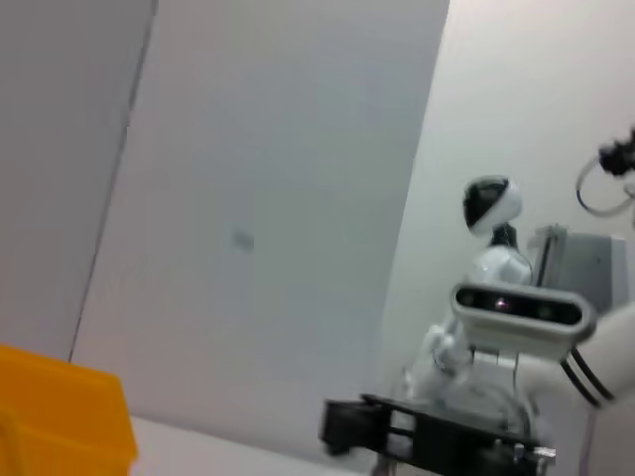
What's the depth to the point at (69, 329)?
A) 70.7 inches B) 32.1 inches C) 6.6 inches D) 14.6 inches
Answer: B
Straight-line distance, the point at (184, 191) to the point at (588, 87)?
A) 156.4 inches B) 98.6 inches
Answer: B
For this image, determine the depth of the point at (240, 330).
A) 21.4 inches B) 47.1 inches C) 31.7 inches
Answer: C
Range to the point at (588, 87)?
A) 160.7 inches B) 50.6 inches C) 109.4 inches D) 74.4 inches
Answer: C
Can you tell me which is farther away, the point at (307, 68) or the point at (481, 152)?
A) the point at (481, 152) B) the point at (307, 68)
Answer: A
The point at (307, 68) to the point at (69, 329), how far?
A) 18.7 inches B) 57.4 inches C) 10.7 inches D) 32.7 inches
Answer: A
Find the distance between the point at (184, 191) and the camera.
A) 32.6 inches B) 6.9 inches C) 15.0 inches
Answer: A
